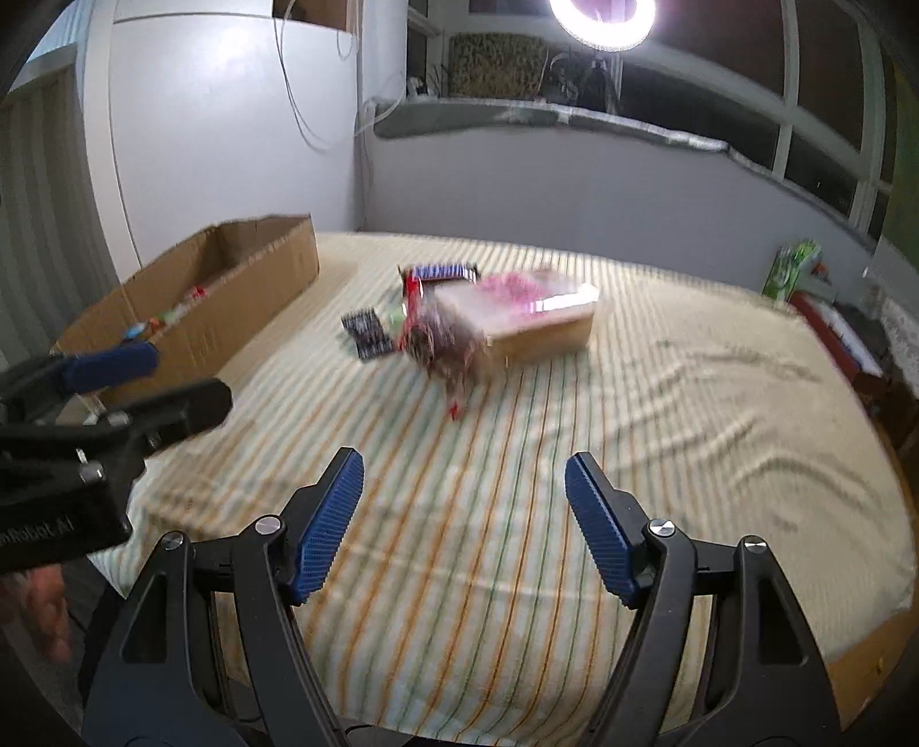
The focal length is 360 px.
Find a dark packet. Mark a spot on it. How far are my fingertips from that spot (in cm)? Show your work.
Where the fingertips would meet: at (463, 461), depth ≈ 12.9 cm
Dark packet: at (367, 333), depth ≈ 24.6 cm
Ahead = object depth - fingertip depth = 24.6 - 12.9 = 11.7 cm
Right of the fingertips ≈ -6.7 cm
Down from the fingertips ≈ -5.8 cm
Distance = √(ahead² + right² + down²) = √(11.7² + (-6.7)² + (-5.8)²) = 14.7 cm
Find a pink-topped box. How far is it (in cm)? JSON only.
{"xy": [517, 313], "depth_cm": 22.1}
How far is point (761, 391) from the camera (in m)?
0.21
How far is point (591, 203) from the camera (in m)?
0.68
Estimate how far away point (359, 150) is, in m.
0.70
